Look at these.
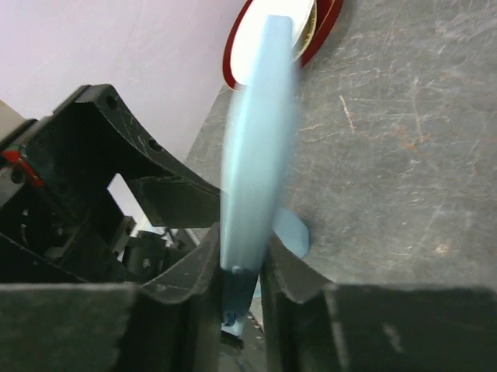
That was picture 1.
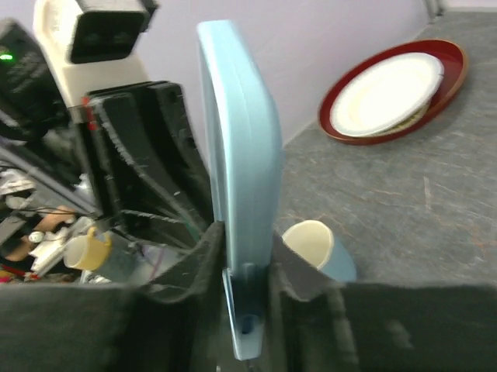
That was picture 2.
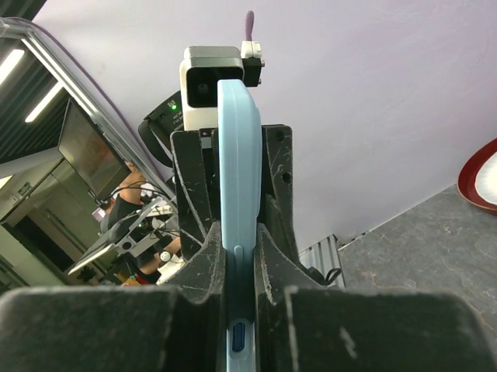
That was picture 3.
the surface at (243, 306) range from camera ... 11 cm
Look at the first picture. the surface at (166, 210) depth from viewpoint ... 20 cm
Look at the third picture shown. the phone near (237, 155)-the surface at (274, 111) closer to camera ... the phone near (237, 155)
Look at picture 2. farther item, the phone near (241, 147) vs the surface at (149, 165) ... the surface at (149, 165)
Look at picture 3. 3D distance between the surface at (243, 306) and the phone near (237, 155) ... 6 cm
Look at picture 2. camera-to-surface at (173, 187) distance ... 19 cm
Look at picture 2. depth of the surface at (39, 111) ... 22 cm
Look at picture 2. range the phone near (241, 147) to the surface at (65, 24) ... 16 cm
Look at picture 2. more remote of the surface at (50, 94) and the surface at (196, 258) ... the surface at (50, 94)
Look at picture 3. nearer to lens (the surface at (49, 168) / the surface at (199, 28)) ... the surface at (199, 28)
